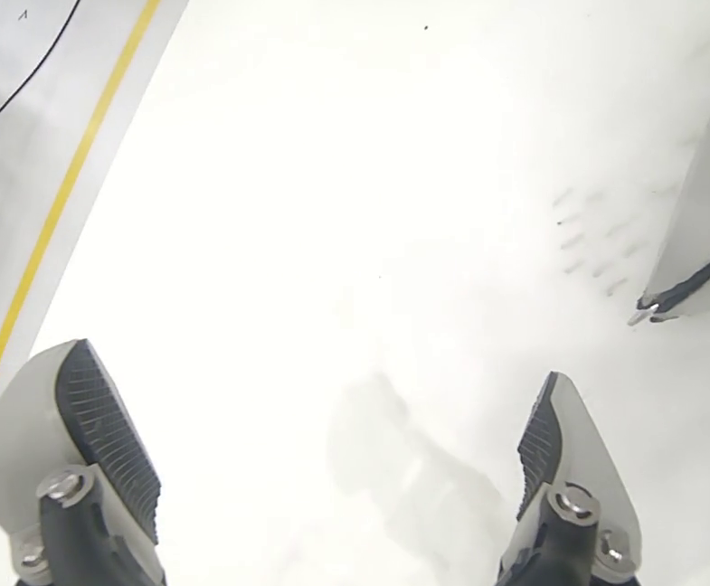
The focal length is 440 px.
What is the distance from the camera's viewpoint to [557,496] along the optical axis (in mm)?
77

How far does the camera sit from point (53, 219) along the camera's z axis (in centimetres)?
171.4

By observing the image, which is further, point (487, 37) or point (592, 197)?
point (487, 37)

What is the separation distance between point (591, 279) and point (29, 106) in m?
2.606

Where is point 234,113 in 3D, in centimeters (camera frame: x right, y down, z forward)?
(-7.6, -11.2, 28.4)

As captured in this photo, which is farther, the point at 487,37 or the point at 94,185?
the point at 94,185

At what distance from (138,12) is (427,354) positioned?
2.072m

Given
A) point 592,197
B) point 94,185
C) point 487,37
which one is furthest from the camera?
point 94,185

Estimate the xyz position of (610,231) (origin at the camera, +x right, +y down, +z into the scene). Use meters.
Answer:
(0.100, -0.024, 0.175)

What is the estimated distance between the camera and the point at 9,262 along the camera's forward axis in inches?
71.89

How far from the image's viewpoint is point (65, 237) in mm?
1645

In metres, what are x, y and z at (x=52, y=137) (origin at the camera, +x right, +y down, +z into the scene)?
(-1.287, -0.665, 1.852)

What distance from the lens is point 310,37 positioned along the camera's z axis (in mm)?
269

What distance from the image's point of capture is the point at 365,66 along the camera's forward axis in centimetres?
24.7

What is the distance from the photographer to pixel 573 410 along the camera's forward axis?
0.328ft

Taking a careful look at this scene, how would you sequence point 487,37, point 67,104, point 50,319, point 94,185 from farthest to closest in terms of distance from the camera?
point 67,104 → point 94,185 → point 50,319 → point 487,37

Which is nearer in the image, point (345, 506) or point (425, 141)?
point (345, 506)

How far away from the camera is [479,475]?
0.571 ft

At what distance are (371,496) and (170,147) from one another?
262 millimetres

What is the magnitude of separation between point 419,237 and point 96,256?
247 mm

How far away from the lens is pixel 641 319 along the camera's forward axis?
0.162 m

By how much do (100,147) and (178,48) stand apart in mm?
1609

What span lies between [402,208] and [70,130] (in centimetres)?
207.4
